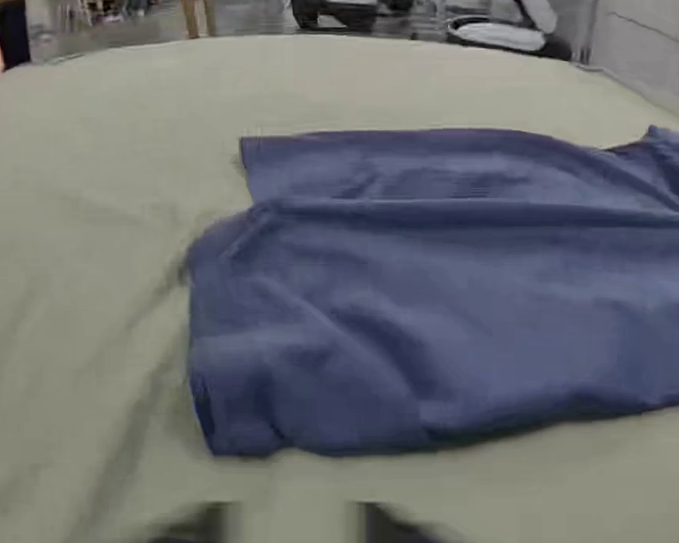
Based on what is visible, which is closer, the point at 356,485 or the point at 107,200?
the point at 356,485

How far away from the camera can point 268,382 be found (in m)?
0.18

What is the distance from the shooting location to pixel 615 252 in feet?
0.89

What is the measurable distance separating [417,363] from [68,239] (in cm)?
24.7

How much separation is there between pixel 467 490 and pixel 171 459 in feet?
0.39

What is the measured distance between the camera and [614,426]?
176 millimetres

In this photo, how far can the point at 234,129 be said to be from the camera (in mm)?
426

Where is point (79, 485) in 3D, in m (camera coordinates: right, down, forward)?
(-0.103, 0.084, 0.141)

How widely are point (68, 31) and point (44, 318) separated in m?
7.12

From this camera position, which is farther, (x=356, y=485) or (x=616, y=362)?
(x=616, y=362)

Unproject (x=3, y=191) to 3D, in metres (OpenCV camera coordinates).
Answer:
(-0.317, -0.085, 0.337)

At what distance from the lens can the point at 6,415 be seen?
0.16 metres

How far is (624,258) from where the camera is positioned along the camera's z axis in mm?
270

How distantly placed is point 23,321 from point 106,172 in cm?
18.9

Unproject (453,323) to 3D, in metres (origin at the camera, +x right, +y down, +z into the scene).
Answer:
(0.056, 0.025, 0.212)

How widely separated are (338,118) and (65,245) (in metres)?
0.30

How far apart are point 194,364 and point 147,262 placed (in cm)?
10.3

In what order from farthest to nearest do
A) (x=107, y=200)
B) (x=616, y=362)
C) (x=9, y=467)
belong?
(x=107, y=200) → (x=616, y=362) → (x=9, y=467)

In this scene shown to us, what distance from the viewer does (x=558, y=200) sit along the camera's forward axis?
1.070ft

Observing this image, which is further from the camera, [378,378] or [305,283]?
[305,283]

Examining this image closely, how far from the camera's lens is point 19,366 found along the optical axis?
0.18 m

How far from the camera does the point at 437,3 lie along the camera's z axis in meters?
3.82

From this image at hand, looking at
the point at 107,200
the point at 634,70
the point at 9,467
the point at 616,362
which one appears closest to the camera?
the point at 9,467
